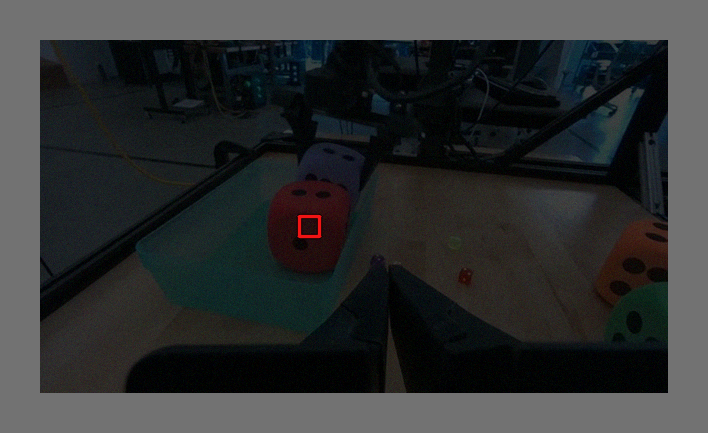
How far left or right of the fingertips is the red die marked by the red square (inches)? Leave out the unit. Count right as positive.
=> -2.2
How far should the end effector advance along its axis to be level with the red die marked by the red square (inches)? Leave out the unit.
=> 7.5
